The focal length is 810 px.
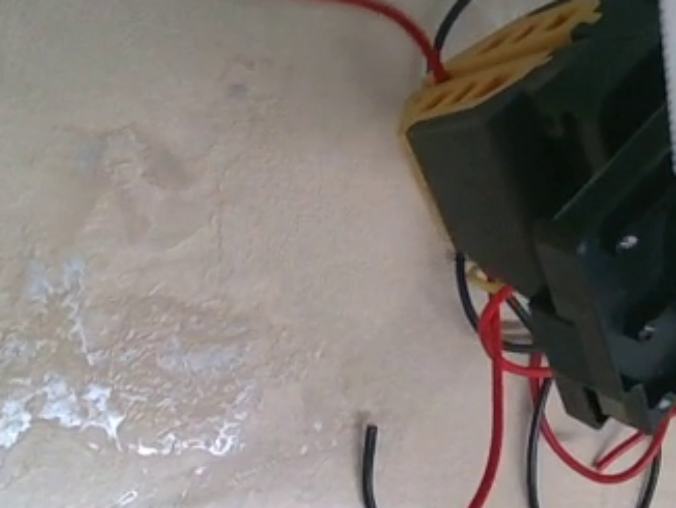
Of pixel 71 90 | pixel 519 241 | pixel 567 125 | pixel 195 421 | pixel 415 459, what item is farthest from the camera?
pixel 415 459

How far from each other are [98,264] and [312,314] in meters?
0.06

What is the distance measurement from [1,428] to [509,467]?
16.4 centimetres

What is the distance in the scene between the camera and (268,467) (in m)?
0.23

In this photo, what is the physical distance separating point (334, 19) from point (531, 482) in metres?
0.17

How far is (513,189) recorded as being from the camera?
167 millimetres

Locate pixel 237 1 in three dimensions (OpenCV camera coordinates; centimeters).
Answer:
(-2.6, -6.6, 21.4)

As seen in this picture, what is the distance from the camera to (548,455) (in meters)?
0.28

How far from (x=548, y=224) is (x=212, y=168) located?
0.355ft

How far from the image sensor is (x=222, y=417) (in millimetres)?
224

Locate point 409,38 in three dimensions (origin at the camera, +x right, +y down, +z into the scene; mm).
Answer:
(21, -63, 239)

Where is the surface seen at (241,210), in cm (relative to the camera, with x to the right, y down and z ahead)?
(-2.6, -1.2, 22.1)

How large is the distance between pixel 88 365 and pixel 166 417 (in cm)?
2.6

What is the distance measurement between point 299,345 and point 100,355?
56mm

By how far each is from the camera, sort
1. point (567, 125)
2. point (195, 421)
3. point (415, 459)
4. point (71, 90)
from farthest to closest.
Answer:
1. point (415, 459)
2. point (195, 421)
3. point (71, 90)
4. point (567, 125)

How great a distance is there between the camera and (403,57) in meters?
0.24

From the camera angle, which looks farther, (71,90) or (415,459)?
(415,459)

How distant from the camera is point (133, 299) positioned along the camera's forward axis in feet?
0.69

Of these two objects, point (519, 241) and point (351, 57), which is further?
point (351, 57)

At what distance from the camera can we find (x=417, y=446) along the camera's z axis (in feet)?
0.84

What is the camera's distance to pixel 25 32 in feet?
0.63

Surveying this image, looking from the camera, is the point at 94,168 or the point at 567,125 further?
the point at 94,168

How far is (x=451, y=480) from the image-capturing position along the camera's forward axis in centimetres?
26.4
